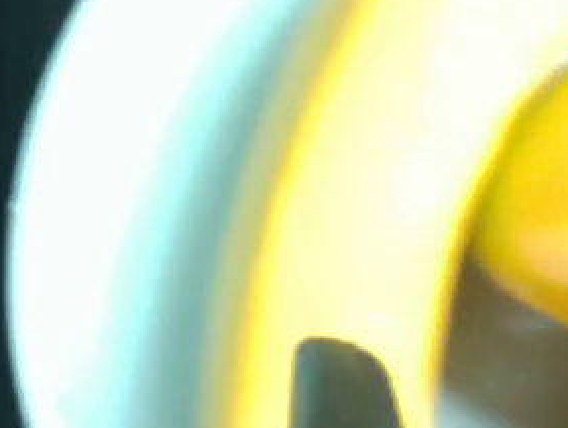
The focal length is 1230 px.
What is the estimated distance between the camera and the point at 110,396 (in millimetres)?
222

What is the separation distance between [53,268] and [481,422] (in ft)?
0.281

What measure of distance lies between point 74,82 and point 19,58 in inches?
0.52

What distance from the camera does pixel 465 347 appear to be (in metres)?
0.237

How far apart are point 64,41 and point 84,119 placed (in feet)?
0.052

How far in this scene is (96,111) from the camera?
0.215m

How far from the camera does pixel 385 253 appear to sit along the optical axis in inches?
7.41

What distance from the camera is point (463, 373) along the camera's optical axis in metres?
0.238

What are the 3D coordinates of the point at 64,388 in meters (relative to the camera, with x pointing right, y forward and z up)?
(-0.039, 0.219, -0.031)

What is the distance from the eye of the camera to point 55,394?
0.716 ft

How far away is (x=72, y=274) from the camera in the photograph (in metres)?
0.218

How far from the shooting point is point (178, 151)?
220mm

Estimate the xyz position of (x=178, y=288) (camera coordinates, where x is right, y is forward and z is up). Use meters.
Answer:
(-0.019, 0.222, -0.014)

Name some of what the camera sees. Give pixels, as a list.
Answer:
- banana [446,127]
